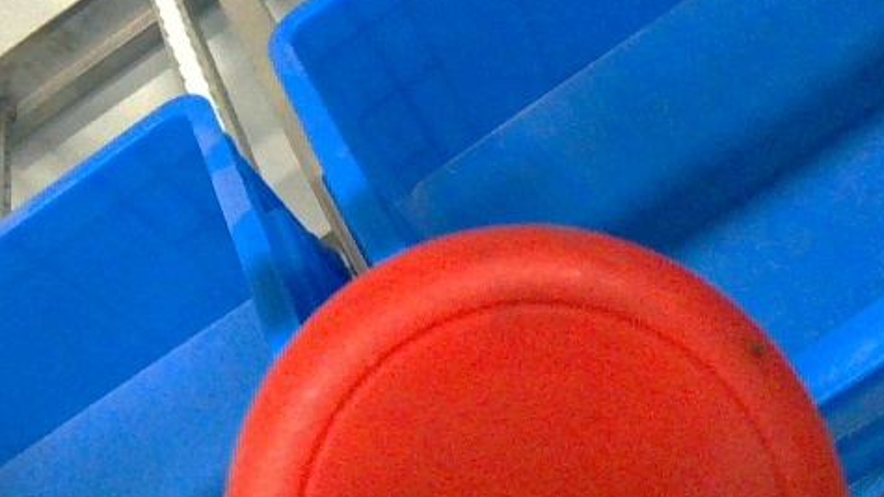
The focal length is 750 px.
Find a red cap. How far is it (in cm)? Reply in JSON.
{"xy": [529, 443], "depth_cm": 6.7}
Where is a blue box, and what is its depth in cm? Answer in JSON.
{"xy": [12, 438], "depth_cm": 51.8}
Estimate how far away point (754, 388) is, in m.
0.068
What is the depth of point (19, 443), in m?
0.523
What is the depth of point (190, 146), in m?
0.425
